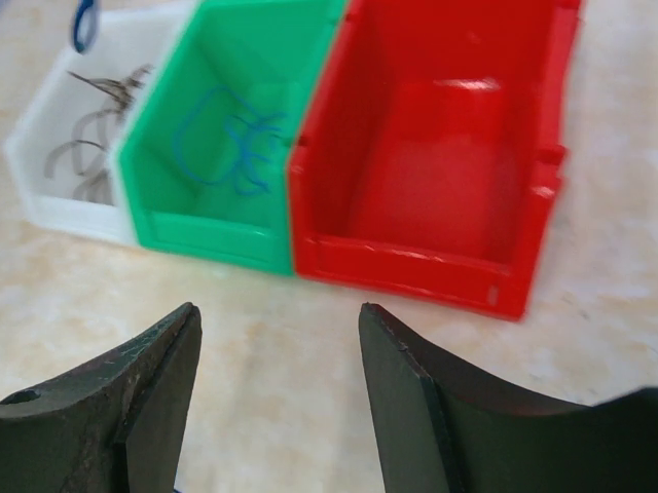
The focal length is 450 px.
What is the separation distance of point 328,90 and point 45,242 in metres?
0.296

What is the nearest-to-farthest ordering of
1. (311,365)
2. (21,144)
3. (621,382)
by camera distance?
1. (621,382)
2. (311,365)
3. (21,144)

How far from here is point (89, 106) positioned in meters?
0.358

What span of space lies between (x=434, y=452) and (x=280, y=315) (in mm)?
209

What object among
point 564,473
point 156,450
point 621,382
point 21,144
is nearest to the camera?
point 564,473

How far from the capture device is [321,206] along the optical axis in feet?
0.811

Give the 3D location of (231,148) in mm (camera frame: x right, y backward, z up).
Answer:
(-78, -349, 78)

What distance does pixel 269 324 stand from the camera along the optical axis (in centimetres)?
27.9

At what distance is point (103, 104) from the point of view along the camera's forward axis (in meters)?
0.367

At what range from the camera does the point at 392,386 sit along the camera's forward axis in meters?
0.107

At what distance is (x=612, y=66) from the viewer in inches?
11.41

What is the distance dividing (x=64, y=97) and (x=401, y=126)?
267 millimetres

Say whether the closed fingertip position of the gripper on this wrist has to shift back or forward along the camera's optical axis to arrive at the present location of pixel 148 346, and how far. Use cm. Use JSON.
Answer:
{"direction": "back", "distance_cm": 5.0}

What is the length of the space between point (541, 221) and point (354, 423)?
0.455ft

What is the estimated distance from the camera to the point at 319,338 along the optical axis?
0.873 feet

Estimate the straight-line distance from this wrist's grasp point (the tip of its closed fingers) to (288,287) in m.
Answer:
0.139

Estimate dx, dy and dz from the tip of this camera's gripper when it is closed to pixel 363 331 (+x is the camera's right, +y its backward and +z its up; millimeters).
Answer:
(27, 4, -6)

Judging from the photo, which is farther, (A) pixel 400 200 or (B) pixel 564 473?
(A) pixel 400 200

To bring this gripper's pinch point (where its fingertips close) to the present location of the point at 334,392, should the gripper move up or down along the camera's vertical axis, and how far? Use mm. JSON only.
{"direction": "down", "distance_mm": 61}

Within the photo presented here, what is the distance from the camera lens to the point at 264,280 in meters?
0.294

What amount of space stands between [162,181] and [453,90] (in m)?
0.209

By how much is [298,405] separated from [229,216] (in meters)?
0.144

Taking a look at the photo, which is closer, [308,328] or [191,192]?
[308,328]

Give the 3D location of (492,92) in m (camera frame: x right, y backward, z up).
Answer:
(0.108, -0.304, 0.102)

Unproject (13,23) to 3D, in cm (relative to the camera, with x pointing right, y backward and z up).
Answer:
(-44.2, -58.5, 31.4)

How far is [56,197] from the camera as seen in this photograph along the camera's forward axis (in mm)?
345

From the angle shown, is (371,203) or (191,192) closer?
(371,203)
